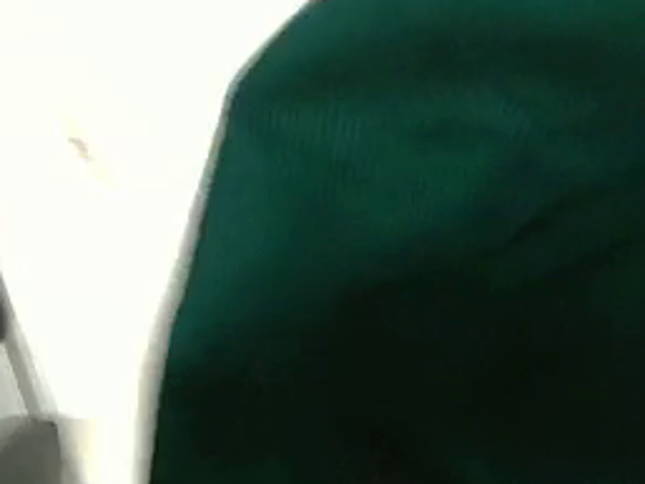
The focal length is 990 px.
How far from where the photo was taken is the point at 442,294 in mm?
126

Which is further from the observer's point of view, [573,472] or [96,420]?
[96,420]

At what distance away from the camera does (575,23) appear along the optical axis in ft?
0.346

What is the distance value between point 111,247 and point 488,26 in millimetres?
100

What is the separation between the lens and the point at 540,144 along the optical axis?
11.1 cm

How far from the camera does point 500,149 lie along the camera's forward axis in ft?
0.371

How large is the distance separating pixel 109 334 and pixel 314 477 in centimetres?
7.0

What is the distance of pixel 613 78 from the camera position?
0.106 m

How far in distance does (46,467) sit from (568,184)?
74 millimetres

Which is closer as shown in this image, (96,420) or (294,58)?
(294,58)

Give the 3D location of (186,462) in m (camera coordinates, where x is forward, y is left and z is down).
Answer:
(0.147, 0.021, 0.033)

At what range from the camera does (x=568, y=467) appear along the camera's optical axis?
0.414ft

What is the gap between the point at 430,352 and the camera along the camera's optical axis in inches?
5.14

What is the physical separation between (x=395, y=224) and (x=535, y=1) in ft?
0.100

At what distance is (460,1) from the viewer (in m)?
0.111

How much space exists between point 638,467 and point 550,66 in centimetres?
4.9

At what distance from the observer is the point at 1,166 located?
0.673 feet

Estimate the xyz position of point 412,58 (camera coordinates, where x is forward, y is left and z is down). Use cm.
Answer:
(11.4, -1.0, -2.0)

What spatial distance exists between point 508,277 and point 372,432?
27mm

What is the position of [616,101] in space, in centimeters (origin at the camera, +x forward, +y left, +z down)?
(10.7, -3.0, -1.4)

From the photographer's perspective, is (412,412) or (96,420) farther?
(96,420)
